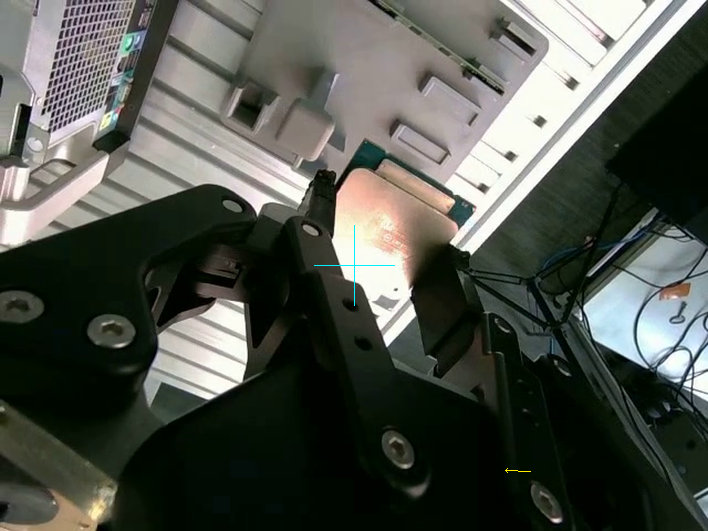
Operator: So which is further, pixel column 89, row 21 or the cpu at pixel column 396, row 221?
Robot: pixel column 89, row 21
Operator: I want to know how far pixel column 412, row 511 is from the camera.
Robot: 0.06 m
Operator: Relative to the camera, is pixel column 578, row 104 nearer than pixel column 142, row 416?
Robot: no
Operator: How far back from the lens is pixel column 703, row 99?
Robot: 1.09 m
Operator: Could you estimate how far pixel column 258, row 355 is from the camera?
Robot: 0.10 m
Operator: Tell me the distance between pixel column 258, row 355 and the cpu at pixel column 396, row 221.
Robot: 0.07 m
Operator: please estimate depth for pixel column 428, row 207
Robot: 0.14 m
